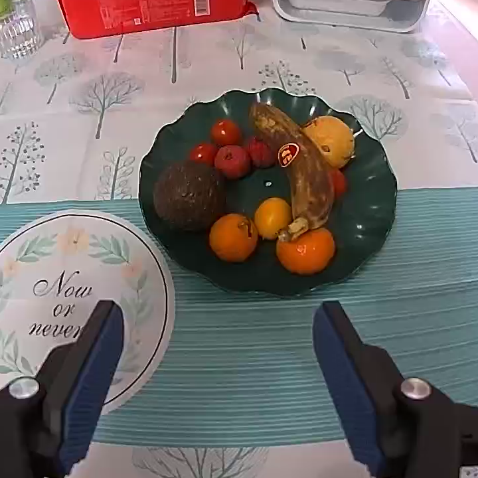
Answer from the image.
To slide the dark green plate near (362, 217) to the nearest side edge of the photo, which way should it move, left or right?
A. left
B. right
B
Would cropping away the left half of this picture keep the part of the dark green plate near (362, 217) in view?
A. no
B. yes
B
